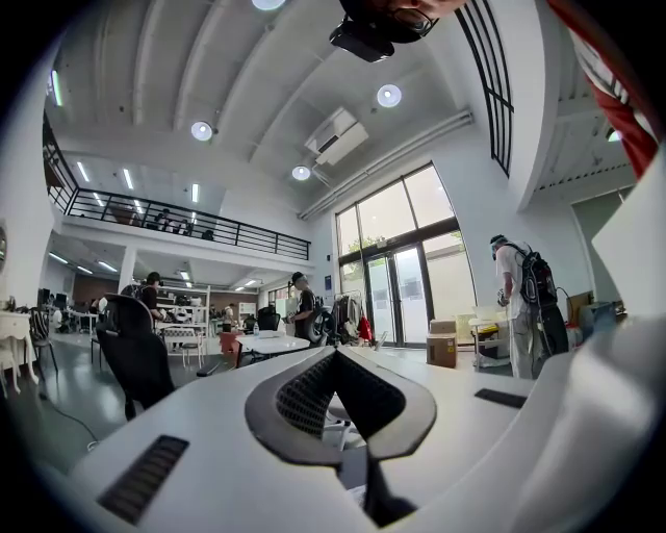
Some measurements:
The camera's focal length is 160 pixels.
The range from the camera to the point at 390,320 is 3.87 m.
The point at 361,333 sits 3.89 m from the camera.
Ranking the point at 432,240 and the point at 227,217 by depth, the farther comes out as the point at 227,217.
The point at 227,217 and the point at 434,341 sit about 6.26 m from each other.
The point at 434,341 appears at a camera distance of 2.31 m.
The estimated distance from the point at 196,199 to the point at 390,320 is 8.32 m.
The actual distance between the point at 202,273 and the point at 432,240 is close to 7.34 m.
